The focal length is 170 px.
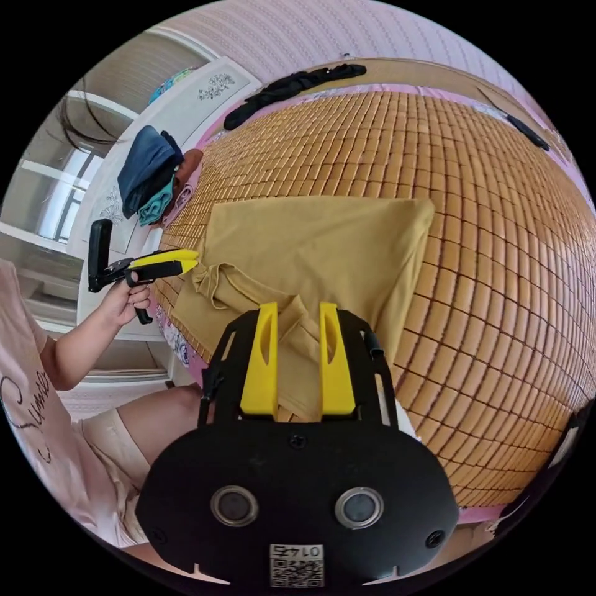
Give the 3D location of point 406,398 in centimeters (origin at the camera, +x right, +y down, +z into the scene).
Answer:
(10.7, 9.3, 14.1)

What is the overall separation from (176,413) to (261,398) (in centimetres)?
41.6

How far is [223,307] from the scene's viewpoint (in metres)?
0.269

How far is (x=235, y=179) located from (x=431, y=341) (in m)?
0.499

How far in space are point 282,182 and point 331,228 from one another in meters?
0.158

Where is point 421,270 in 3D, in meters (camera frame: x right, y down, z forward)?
(0.128, -0.036, 0.155)

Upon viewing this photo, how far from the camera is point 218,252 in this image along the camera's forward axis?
0.998 ft

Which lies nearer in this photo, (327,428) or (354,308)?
(327,428)

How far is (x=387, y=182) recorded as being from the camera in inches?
7.36

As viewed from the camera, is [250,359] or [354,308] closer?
[250,359]

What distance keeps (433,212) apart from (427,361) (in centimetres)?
16.9

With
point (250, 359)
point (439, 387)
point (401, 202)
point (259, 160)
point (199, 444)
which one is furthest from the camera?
point (259, 160)

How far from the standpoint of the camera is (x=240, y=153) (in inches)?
15.18

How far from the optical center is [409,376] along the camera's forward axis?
5.68 inches

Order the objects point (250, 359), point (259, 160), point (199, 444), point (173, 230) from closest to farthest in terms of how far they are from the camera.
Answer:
1. point (199, 444)
2. point (250, 359)
3. point (259, 160)
4. point (173, 230)

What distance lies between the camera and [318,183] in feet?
0.779

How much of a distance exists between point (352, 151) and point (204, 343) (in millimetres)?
424

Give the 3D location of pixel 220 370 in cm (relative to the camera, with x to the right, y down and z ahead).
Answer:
(-3.6, 3.0, 7.2)

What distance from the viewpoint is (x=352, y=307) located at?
0.184 metres

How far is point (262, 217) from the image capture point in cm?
27.2

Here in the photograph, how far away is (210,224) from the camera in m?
0.334

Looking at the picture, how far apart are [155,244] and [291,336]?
74.9cm

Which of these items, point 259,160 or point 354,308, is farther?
point 259,160
